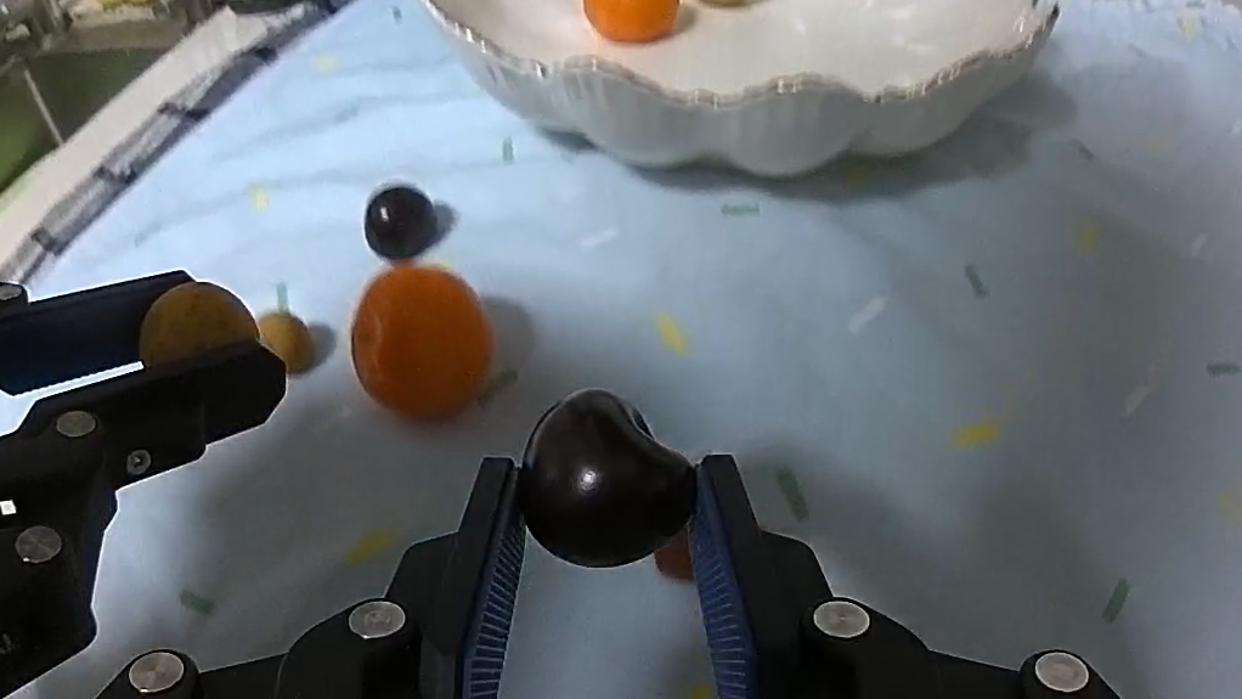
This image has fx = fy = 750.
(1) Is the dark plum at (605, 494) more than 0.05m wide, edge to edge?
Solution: No
